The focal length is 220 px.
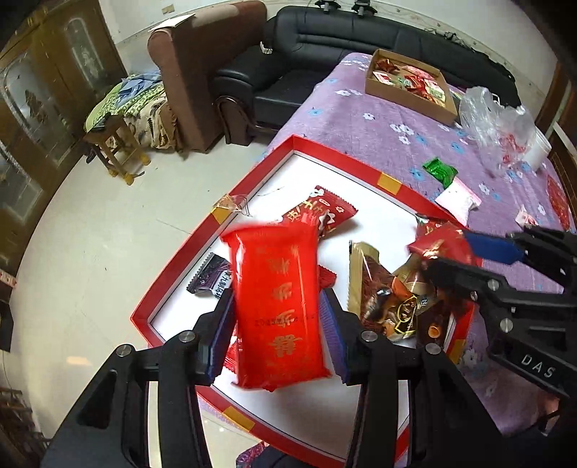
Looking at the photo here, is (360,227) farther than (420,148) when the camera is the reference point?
No

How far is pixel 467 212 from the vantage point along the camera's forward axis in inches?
8.22

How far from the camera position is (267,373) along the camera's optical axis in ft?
0.32

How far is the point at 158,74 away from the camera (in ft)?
4.25

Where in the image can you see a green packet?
(440, 170)

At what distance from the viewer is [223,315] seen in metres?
0.09

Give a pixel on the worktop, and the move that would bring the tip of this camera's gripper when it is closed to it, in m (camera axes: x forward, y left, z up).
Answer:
(378, 137), offset (0.156, -0.151, 0.184)

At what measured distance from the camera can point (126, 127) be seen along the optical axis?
118.1 cm

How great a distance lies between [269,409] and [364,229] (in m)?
0.19

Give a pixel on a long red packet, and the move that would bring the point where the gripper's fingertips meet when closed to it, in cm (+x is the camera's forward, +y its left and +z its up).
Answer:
(278,305), offset (-2.3, -0.1, 0.0)

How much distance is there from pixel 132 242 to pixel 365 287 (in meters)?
1.38

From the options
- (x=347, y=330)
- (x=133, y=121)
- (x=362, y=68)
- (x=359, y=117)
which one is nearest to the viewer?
(x=347, y=330)

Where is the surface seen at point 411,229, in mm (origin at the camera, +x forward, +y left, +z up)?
(208, -143, 8)

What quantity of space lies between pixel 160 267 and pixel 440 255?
3.965 feet

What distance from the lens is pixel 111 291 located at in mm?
1007

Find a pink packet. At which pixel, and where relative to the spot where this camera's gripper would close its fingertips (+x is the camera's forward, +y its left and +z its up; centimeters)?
[456,199], offset (8.9, -23.5, 8.2)

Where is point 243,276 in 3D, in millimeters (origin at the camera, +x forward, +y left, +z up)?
(109, 17, -20)

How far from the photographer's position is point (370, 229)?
210mm

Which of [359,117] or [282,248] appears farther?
[359,117]

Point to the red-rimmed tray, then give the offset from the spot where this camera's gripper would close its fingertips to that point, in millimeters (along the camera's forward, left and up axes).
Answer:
(249, 187), offset (93, 29, 85)

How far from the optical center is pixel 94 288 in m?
1.01

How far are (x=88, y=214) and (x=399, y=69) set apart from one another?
6.744ft
